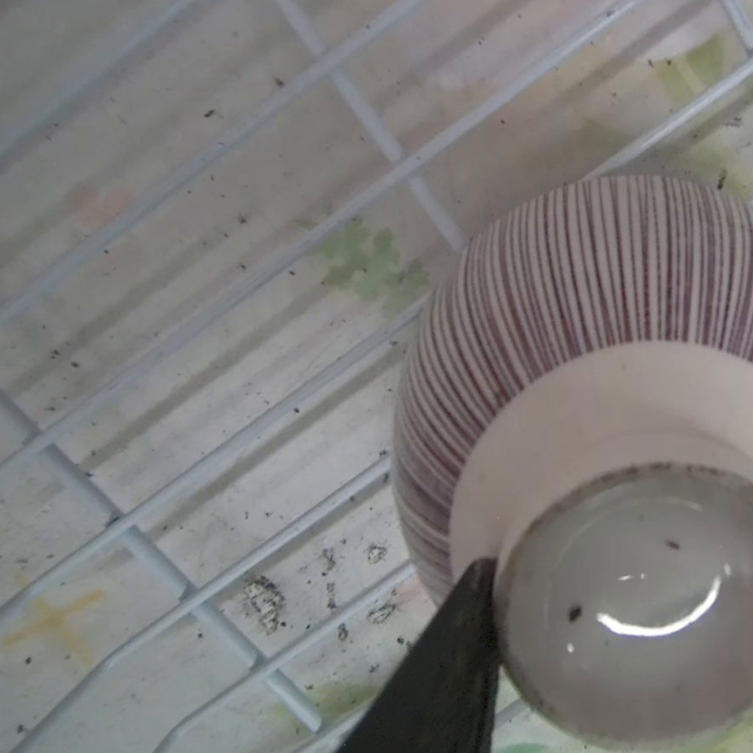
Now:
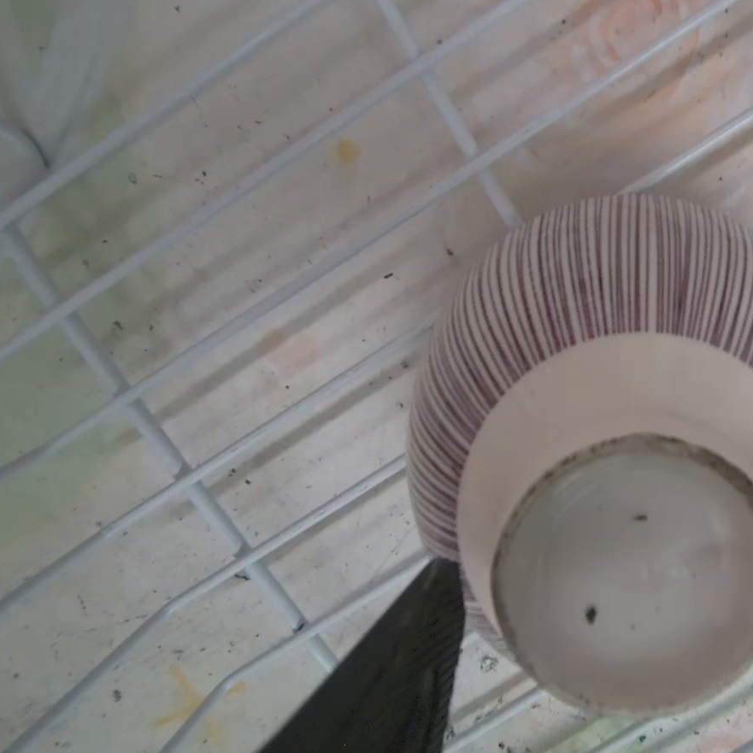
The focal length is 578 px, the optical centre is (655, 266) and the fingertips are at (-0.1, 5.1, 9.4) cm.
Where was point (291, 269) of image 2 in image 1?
[91, 109]
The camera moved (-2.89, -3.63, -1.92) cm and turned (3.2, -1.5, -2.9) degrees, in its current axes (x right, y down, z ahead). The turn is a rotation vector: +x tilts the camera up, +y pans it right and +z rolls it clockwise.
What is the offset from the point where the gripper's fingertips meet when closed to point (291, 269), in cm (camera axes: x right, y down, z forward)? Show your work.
Same point in image 1: (91, 109)
Lens distortion: small
Without the rotation = (91, 109) rotated by (-3.2, 1.5, 2.9) degrees = (135, 120)
Shift in x = 135 - 291 = -156 px
Pixels from centre = 135 - 655 = -520 px
Depth = (focal length × move right - pixels from centre × move ahead) / shift = (578 × (-2.89) - (-520) × (-1.92)) / (-156) = (-1670.42 - 998.4) / (-156) = -2668.82 / (-156) = 17.1 cm
Right of the camera = (x - centre x) × depth / focal length = (291 - 655) × 17.1 / 578 = -10.8 cm
Down from the camera = (y - centre y) × depth / focal length = (269 - 266) × 17.1 / 578 = 0.1 cm
From the fingertips = (right, down, depth) - fingertips = (-10.8, 0.1, 17.1) - (-0.1, 5.1, 9.4) = (-10.7, -5.0, 7.7) cm
Between the fingers? no
